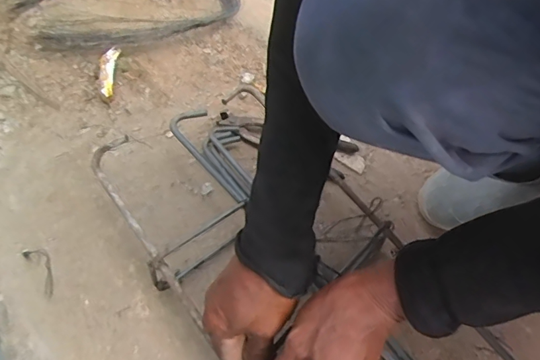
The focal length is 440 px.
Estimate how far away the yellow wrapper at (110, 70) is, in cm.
69.5
